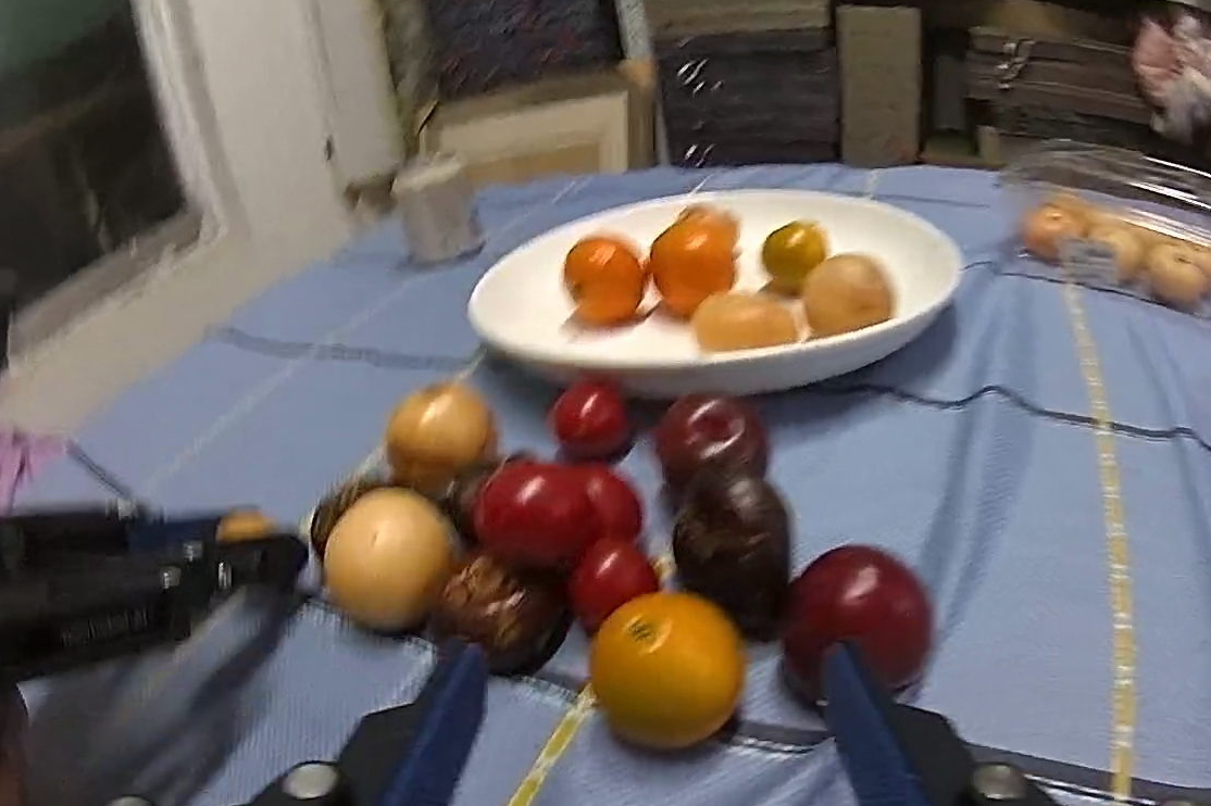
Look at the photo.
the orange near <664, 663> width (real) (cm) = 3.6
range the orange near <664, 663> to the white plate near <520, 310> (cm) = 26.0
